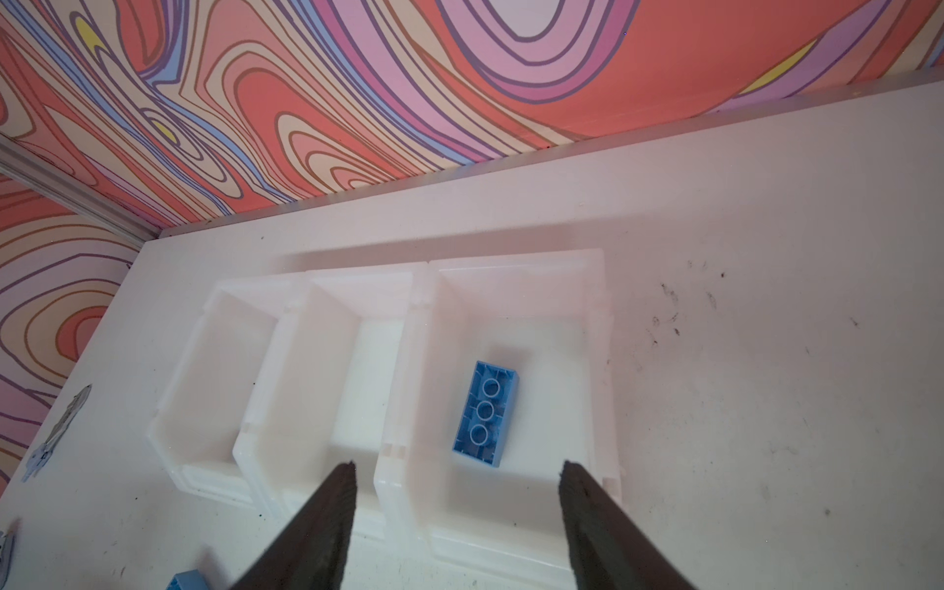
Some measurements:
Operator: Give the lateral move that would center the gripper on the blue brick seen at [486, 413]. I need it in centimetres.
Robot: 2.6 cm to the right
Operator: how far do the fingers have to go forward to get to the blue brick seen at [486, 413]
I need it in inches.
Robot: 4.7 in
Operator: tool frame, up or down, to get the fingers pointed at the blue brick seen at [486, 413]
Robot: down
